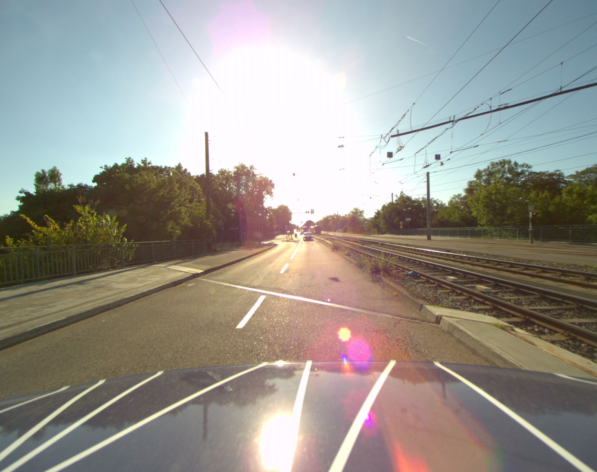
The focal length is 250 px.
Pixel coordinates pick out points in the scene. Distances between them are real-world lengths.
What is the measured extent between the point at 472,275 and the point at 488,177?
55.0m

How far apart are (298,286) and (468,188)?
56.8 m

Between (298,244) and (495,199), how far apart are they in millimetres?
23079

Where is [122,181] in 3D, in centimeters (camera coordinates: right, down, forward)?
(-1521, -470, 2222)

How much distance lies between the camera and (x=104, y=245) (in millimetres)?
12191

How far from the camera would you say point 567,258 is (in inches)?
473

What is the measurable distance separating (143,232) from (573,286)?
847 inches

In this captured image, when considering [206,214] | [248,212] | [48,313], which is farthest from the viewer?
[248,212]

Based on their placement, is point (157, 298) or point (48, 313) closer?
point (48, 313)

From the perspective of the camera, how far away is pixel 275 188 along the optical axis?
63268 millimetres

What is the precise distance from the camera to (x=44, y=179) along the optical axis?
3556 centimetres

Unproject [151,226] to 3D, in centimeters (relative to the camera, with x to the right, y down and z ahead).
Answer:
(-1019, -65, 1782)

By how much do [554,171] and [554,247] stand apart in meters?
41.8

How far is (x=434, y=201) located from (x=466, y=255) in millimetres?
64251

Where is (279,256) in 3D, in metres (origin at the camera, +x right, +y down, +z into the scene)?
(-1.37, 1.54, 18.83)

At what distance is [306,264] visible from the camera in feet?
43.4

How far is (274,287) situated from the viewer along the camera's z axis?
810cm

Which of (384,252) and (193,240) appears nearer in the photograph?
(384,252)

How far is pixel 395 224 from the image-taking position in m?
56.3

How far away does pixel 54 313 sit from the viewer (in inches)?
217

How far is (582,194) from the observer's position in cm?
2252

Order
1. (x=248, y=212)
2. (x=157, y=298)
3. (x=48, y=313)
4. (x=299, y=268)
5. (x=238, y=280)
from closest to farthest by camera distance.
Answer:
(x=48, y=313), (x=157, y=298), (x=238, y=280), (x=299, y=268), (x=248, y=212)

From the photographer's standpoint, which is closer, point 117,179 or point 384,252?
point 384,252
